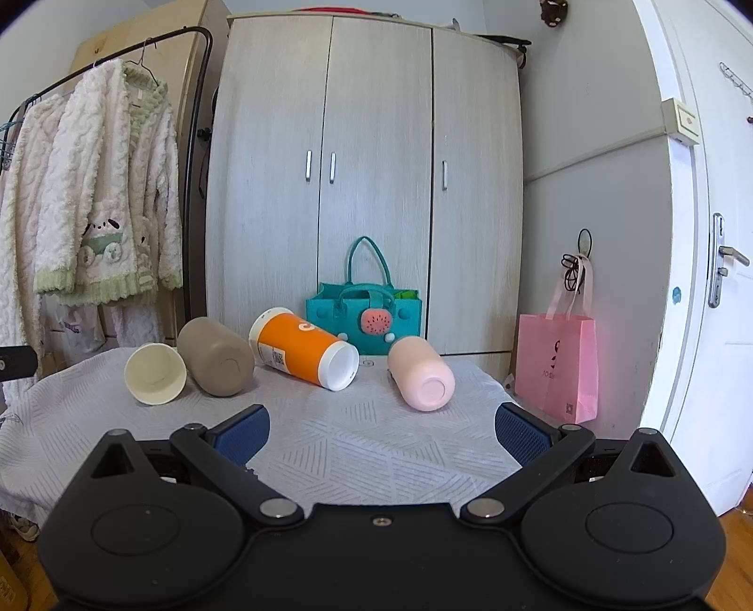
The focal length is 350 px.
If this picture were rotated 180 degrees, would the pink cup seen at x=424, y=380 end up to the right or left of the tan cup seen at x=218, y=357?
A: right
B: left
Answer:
B: left
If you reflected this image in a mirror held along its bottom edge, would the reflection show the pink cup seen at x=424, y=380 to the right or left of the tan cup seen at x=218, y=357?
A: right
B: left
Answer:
A: right
